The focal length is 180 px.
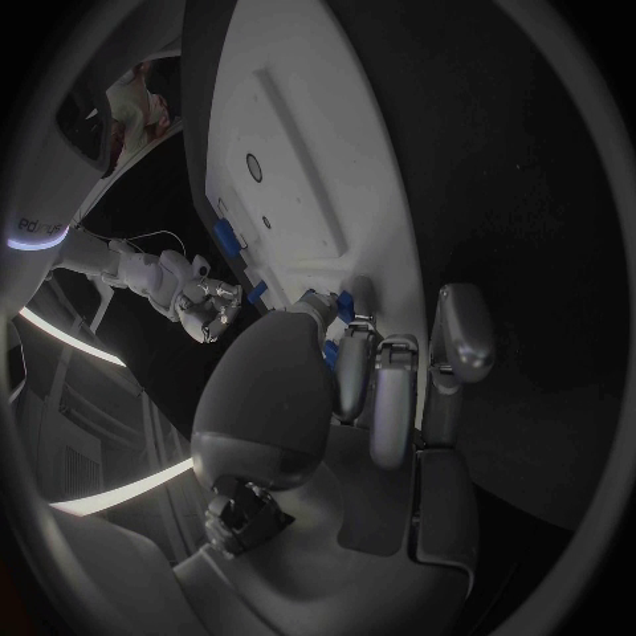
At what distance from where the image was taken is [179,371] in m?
0.976

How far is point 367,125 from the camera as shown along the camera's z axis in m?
0.061

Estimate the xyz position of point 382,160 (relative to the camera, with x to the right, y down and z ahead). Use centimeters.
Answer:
(2.8, -5.8, 6.8)

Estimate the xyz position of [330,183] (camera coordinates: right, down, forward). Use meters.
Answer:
(0.006, -0.065, 0.097)

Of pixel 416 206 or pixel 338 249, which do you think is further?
pixel 338 249

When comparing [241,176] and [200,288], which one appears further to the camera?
[200,288]

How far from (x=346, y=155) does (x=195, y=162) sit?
36.3 cm

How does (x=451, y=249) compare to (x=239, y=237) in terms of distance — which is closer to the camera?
(x=451, y=249)

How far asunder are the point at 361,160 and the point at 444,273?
0.065m

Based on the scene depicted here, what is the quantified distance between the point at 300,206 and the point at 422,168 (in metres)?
0.081

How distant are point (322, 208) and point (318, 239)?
0.022 meters

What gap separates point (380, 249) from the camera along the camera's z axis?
0.334 feet

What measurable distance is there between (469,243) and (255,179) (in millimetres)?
160

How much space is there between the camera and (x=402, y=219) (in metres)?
0.080

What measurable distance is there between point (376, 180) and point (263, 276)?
24.1cm

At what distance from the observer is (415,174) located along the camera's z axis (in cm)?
6.5

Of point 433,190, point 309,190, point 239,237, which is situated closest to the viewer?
point 433,190

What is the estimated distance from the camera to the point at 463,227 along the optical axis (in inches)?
2.44

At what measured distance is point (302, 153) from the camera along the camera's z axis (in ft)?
0.295

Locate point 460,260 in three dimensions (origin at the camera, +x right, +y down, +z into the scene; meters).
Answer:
(0.070, -0.023, 0.071)

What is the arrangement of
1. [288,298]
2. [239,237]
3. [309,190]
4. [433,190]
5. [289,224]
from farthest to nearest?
1. [288,298]
2. [239,237]
3. [289,224]
4. [309,190]
5. [433,190]

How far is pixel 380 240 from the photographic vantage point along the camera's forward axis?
0.320 feet

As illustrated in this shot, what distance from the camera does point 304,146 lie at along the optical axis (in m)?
0.089
